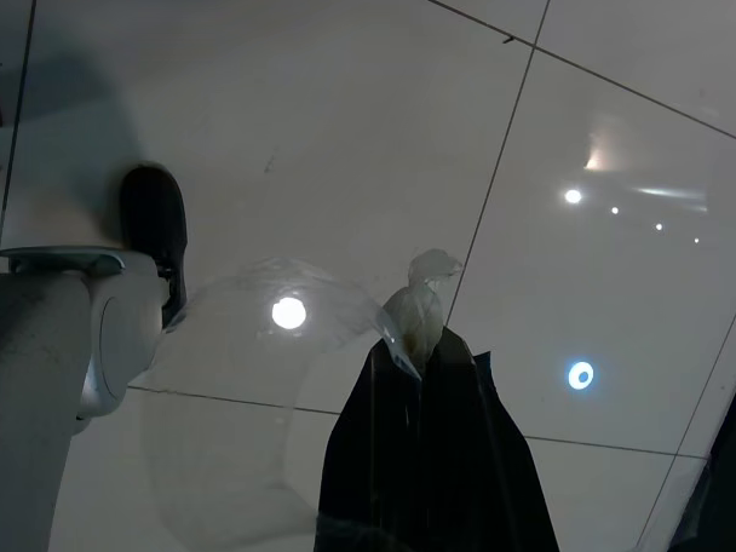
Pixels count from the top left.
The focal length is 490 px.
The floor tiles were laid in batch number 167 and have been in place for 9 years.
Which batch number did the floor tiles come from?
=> Batch number 167
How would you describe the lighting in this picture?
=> Dim, with bright reflected spots
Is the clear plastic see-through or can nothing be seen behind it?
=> It is see-through, with the floor lines visible behind it.
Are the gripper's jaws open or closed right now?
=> Closed, pinching the plastic
100 centimetres: is the tiled floor near (285,130) farther than that from the camera? Write 1 for yes and 0 for no.
=> 0
Who is nearer to the camera, point (545,130) or point (259,131)? Reply in plain English.
=> Between point (545,130) and point (259,131), the lens is nearest to point (259,131).
